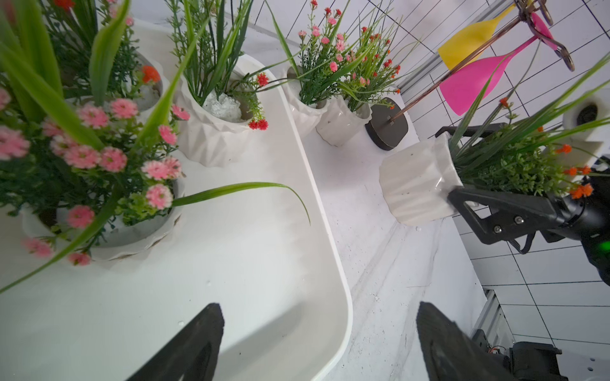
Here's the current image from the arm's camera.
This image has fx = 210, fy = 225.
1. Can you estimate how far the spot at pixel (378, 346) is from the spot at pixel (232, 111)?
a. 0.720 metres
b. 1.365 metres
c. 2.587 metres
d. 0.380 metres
d
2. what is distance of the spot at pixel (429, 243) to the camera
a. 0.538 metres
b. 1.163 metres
a
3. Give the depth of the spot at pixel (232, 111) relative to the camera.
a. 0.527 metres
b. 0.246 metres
b
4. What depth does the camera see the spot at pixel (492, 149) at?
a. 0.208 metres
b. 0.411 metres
a
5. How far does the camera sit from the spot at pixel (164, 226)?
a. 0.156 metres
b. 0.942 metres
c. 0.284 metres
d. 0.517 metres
a
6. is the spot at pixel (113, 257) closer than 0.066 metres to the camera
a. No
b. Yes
a
